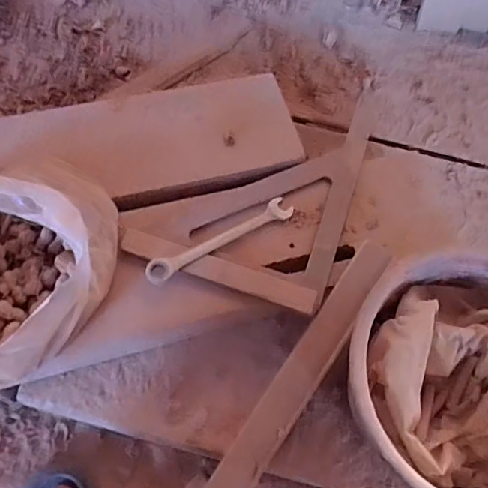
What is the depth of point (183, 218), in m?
0.597
